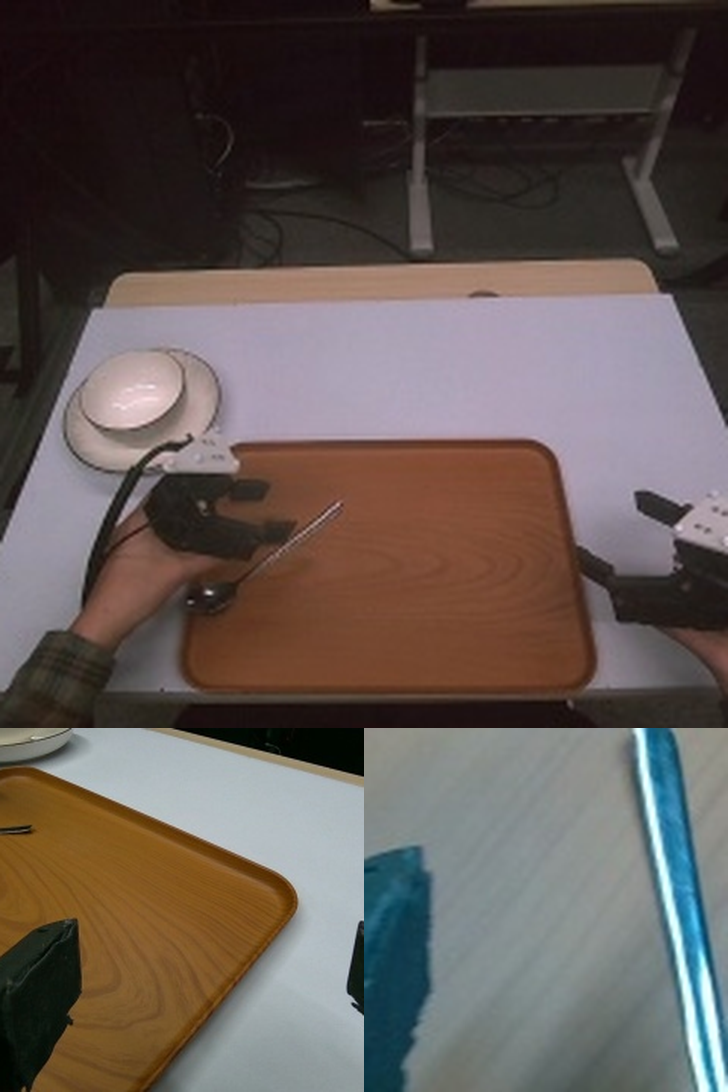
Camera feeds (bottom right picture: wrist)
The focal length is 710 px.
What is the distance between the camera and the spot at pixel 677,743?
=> ~16.8 cm.
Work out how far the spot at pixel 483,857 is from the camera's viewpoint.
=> ~14.9 cm.
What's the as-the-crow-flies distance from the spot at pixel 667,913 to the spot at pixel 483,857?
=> ~4.0 cm.
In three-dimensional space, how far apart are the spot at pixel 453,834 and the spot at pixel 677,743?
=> ~5.9 cm.
